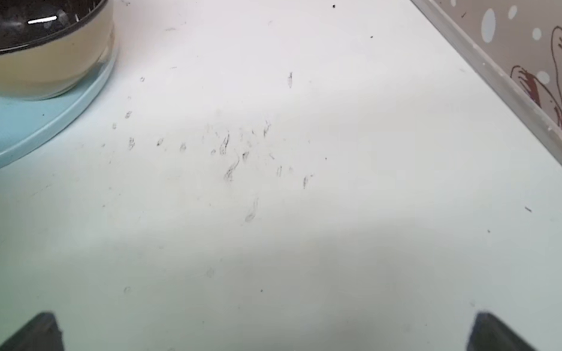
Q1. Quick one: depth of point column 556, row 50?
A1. The camera is 320 millimetres from point column 556, row 50.

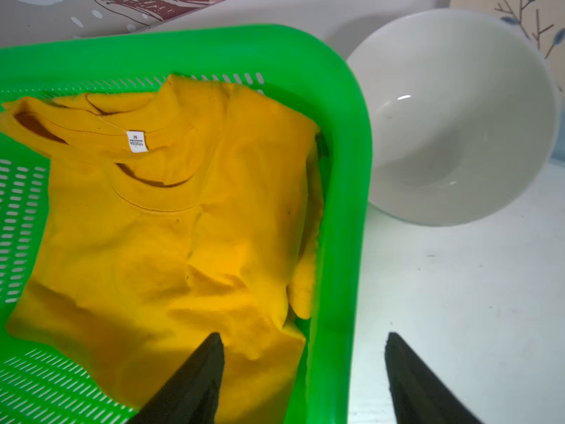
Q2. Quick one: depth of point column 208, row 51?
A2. The camera is 134 millimetres from point column 208, row 51.

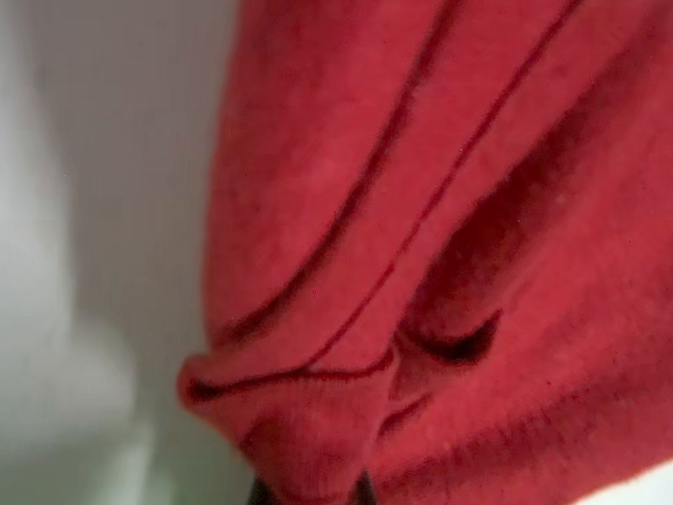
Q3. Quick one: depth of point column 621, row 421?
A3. The camera is 127 millimetres from point column 621, row 421.

